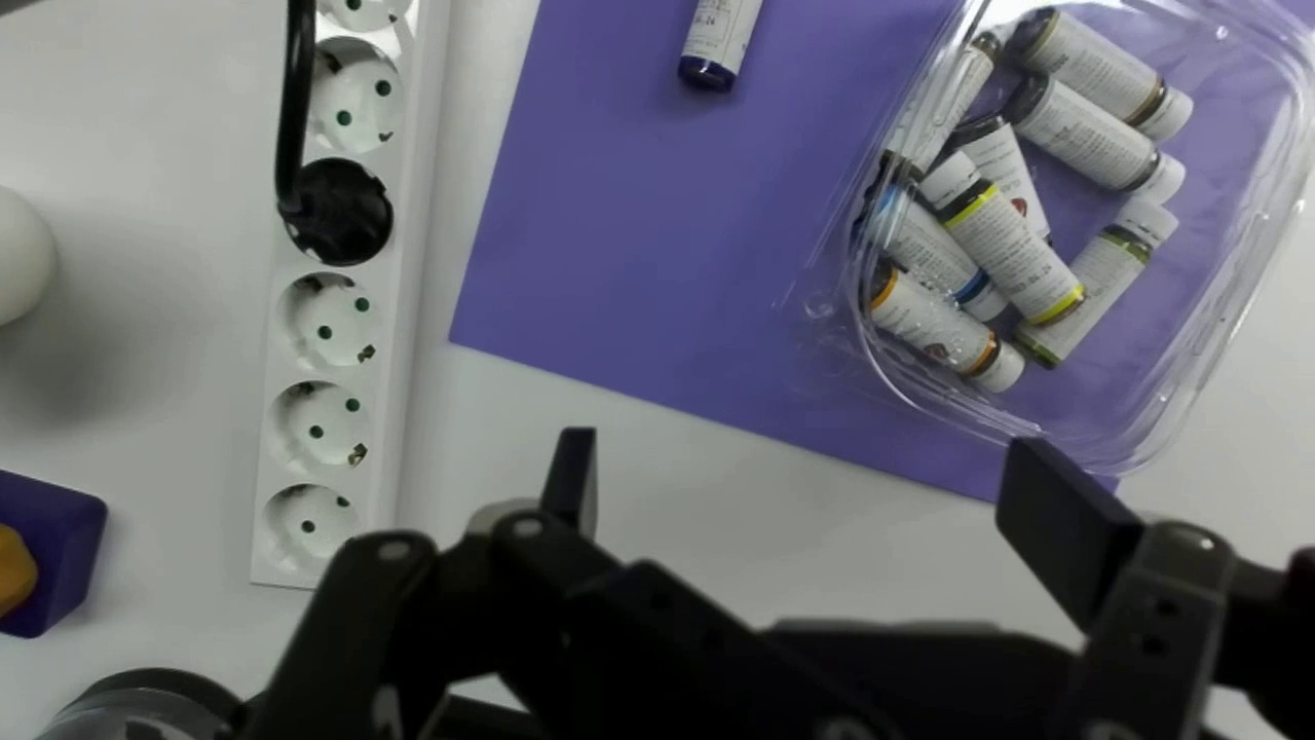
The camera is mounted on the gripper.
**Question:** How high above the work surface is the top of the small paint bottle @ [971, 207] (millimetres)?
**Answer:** Its top is 48 millimetres up.

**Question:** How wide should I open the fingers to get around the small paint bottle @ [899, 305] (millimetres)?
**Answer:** Somewhere near 23 millimetres.

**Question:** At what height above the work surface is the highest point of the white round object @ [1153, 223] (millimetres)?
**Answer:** Its top is 33 millimetres up.

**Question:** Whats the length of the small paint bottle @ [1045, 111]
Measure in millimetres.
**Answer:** I'd say 82 millimetres.

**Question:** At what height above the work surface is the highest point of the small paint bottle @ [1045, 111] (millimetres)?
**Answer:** Its top is 26 millimetres up.

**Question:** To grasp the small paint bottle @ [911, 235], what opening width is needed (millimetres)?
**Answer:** 21 millimetres

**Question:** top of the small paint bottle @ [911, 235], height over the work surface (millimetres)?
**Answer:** Its top is 27 millimetres up.

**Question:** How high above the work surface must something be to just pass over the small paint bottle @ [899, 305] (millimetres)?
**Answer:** It reaches 25 millimetres.

